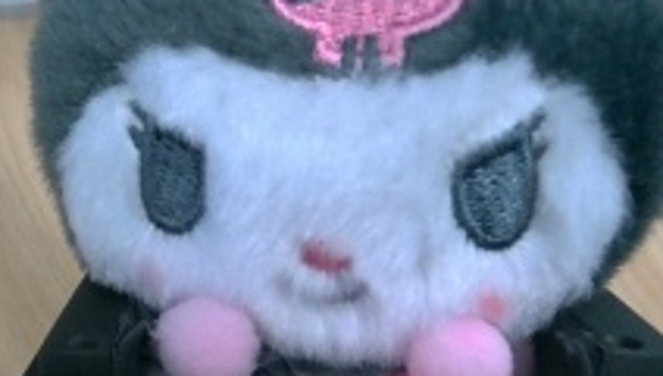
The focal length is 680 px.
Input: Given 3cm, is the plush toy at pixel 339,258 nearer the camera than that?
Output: No.
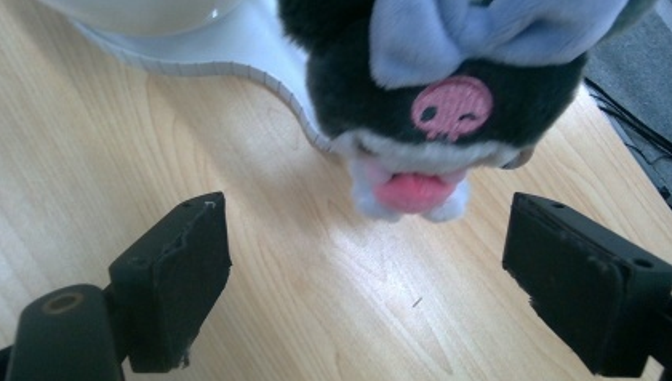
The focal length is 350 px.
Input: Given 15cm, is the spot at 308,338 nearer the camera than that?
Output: No.
